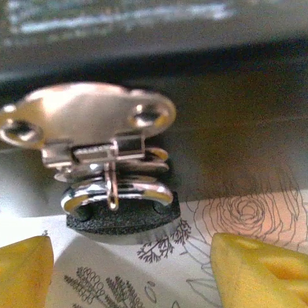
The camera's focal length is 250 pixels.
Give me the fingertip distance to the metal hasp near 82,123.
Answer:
62 mm from the fingertips.
